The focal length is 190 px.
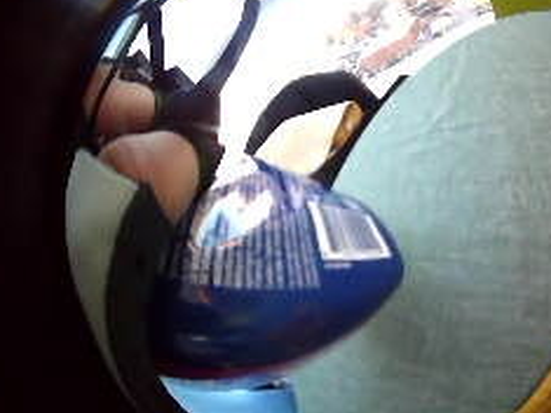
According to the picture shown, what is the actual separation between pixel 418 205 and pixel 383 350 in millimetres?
136

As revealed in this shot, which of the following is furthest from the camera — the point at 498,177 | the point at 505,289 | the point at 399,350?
the point at 399,350

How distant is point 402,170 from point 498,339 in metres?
0.19

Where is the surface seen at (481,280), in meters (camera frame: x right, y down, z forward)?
(0.115, 0.052, 0.061)

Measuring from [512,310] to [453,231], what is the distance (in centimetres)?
7.5

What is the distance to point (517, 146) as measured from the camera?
0.163 feet

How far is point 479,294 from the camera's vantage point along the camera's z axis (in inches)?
2.36

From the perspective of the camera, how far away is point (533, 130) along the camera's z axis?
0.113 ft

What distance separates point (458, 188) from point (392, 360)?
6.00 inches

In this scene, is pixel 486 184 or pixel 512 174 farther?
pixel 486 184

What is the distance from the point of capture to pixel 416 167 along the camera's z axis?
152 millimetres

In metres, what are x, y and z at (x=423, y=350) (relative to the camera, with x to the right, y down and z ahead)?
(0.085, 0.108, 0.082)

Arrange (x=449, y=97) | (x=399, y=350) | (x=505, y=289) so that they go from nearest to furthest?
(x=505, y=289), (x=399, y=350), (x=449, y=97)

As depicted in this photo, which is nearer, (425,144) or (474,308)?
(474,308)

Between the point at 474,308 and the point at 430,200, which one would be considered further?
the point at 430,200

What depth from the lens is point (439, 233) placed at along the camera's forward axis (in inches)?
4.13

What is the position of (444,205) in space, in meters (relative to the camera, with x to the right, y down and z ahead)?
(0.128, 0.001, 0.108)

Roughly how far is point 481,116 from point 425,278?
0.16 meters

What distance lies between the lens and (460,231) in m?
0.09

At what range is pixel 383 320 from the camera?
0.13 metres

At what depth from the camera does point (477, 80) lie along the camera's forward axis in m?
0.09

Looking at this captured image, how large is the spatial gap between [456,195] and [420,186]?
4.2cm

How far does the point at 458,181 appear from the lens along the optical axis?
10.0 cm
